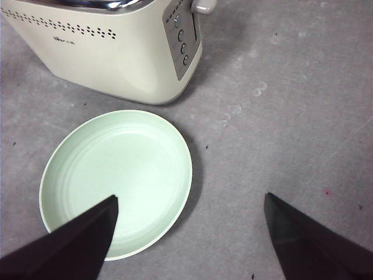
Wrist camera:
the plate seen at 116,181 lateral side: Left.
tool tip to the plate seen at 116,181 along axis: 21 cm.
